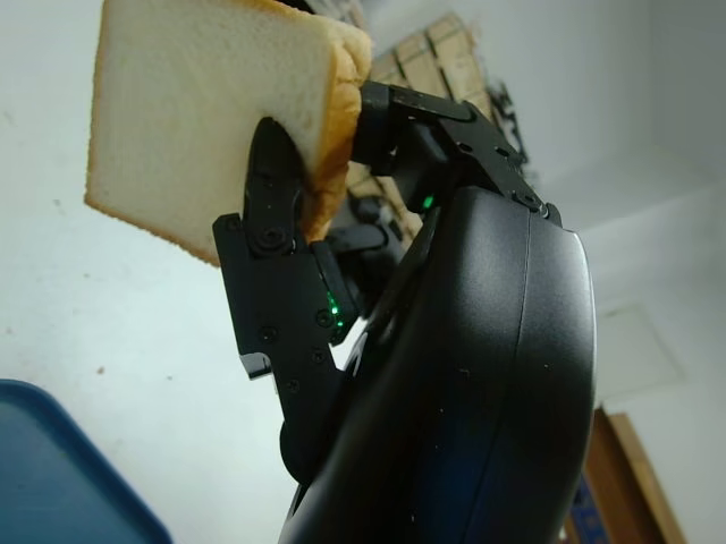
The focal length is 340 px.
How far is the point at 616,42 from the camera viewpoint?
2938 millimetres

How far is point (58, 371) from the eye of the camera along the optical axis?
20.5 centimetres

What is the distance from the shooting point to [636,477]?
121.22 inches

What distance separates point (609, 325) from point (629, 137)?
2072 millimetres

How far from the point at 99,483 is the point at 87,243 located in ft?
0.533

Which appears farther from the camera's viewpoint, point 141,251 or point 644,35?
point 644,35

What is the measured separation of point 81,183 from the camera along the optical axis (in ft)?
0.866

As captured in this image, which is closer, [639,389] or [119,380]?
[119,380]

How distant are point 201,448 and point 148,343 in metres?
0.092

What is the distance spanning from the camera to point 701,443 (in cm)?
290.8

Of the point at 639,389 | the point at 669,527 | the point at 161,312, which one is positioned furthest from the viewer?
the point at 639,389

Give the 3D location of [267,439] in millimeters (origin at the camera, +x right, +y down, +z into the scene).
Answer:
(-85, 168, 334)

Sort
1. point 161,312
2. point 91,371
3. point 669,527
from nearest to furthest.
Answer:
point 91,371
point 161,312
point 669,527

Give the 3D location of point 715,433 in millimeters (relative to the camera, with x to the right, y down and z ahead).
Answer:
(3193, 1468, 2882)

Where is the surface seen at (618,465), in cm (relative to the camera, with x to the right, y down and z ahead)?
(254.0, 189.7, 321.6)

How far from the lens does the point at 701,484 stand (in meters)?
2.761

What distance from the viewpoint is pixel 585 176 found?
387.0 cm

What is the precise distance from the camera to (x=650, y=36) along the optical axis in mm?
2920

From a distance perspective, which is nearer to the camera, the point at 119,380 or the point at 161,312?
the point at 119,380

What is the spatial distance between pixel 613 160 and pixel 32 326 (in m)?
4.816

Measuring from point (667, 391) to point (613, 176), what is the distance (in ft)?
7.435

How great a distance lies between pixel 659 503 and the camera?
2.875m

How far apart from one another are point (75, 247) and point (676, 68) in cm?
437.5
